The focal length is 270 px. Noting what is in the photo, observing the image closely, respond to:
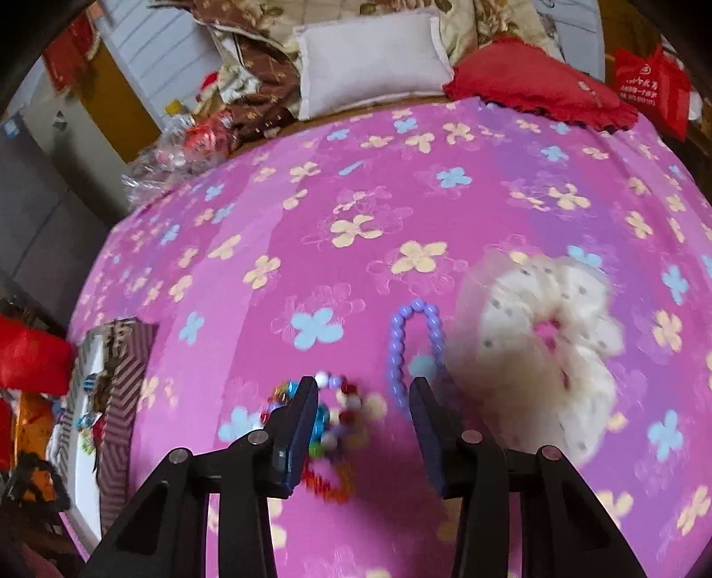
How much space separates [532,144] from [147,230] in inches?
29.29

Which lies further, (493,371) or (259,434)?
(493,371)

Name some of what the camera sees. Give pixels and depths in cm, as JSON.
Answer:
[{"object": "beads", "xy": [332, 418], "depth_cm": 15.7}]

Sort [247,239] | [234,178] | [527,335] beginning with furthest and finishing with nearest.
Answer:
1. [234,178]
2. [247,239]
3. [527,335]

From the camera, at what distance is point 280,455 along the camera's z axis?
0.070 metres

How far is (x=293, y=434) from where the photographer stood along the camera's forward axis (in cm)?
8.0

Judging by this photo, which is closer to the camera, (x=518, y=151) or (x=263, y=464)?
(x=263, y=464)

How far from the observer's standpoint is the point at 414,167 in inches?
10.54

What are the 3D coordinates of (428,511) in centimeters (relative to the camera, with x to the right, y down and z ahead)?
(3.8, 10.7, 11.9)

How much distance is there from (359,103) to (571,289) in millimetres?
650

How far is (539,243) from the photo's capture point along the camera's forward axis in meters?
0.179

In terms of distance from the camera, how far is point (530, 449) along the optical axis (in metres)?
0.106

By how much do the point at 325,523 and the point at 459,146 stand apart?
15.13 inches

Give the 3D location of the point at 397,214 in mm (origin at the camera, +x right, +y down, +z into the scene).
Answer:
(35, -92, 235)

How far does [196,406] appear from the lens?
0.196m

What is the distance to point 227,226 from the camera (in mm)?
322

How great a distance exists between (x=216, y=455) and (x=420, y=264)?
0.592 ft

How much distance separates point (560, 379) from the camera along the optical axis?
0.110 meters
